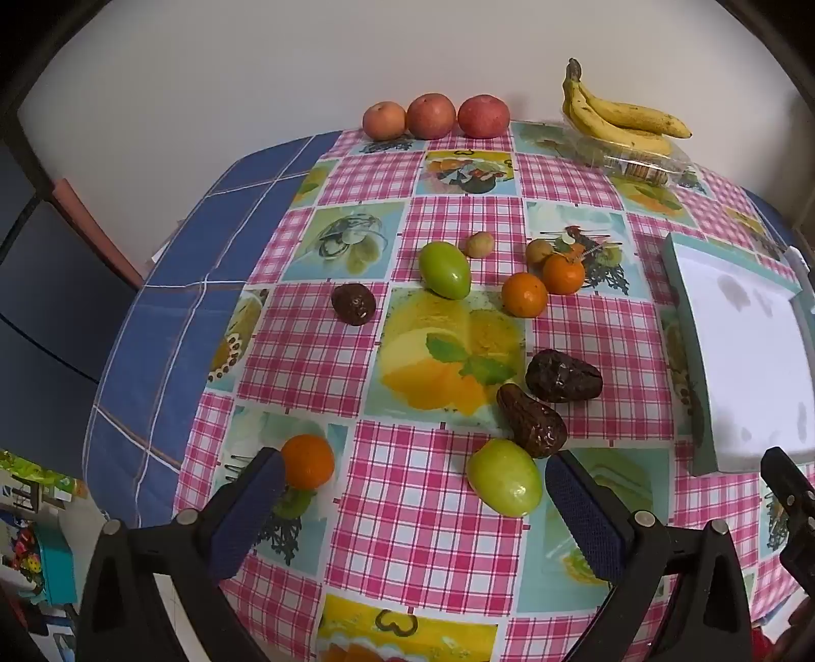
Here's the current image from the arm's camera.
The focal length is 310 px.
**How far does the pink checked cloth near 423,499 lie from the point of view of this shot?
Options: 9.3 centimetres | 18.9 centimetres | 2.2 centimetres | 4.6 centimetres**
18.9 centimetres

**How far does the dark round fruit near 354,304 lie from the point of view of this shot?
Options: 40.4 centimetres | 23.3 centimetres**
23.3 centimetres

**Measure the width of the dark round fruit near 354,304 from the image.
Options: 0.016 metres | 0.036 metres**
0.036 metres

